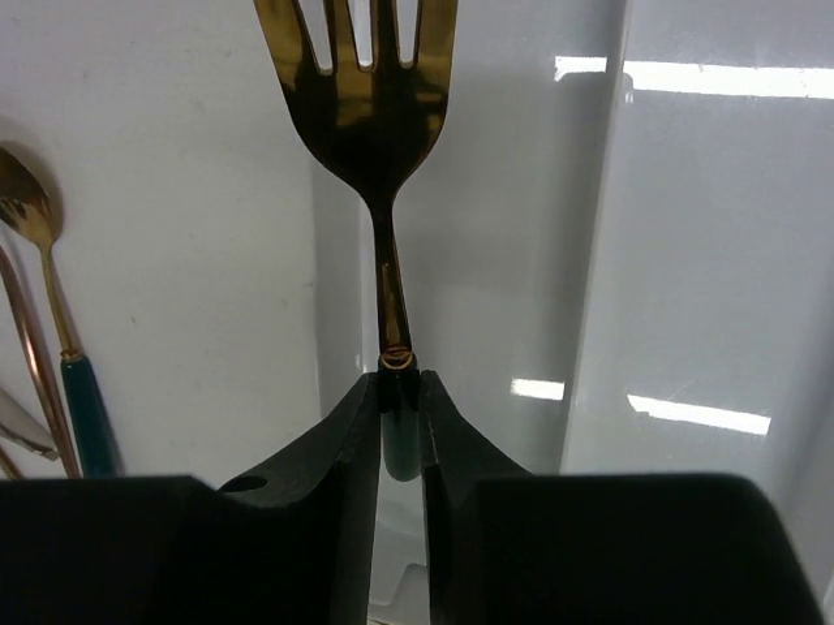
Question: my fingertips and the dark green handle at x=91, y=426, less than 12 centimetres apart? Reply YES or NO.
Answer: NO

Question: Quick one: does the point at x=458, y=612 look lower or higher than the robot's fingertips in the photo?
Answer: lower

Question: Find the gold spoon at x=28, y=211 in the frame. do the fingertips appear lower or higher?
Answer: lower

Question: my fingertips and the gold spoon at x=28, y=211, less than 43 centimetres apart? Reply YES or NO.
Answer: YES

